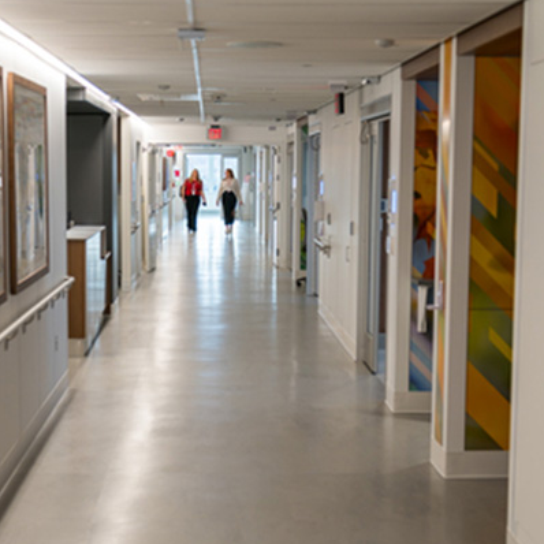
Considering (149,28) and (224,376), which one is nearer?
(149,28)

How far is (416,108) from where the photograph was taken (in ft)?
24.9

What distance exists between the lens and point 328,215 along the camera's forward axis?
1213 cm

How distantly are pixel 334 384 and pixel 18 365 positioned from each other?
3.41m

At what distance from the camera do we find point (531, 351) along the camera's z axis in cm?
455

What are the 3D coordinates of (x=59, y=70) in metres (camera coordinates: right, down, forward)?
(-1.64, -1.55, 7.88)

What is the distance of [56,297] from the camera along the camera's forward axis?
767 cm

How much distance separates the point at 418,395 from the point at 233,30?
11.0 feet

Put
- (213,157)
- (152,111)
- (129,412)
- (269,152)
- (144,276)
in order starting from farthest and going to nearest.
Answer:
(213,157) > (269,152) > (144,276) > (152,111) > (129,412)

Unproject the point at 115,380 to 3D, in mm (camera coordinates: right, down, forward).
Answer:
(-1366, 948, 8793)

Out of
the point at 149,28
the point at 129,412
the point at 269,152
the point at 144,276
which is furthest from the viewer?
the point at 269,152

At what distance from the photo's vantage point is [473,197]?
5993 millimetres

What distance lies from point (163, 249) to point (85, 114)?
10952mm

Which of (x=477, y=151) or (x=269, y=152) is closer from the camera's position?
(x=477, y=151)

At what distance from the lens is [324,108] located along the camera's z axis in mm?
12823

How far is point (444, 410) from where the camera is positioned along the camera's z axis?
611 centimetres

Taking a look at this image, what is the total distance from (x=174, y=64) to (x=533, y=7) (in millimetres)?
3718

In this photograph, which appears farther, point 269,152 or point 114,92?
point 269,152

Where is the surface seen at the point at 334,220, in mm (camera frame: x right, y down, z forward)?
(719, -590, 11775)

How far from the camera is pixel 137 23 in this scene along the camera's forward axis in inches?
219

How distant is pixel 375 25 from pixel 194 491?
9.24ft

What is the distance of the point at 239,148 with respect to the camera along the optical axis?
39.8 m

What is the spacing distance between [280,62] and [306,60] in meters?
0.22
